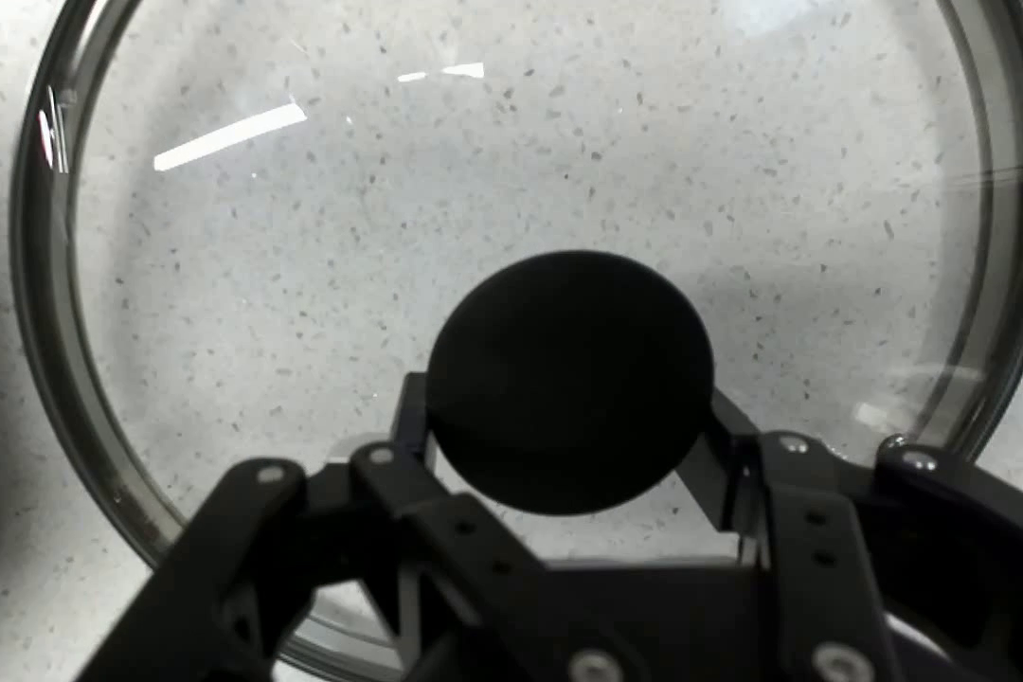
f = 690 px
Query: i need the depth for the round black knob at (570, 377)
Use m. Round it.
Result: Around 0.14 metres
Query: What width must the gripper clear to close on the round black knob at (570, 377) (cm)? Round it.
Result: Around 6 centimetres
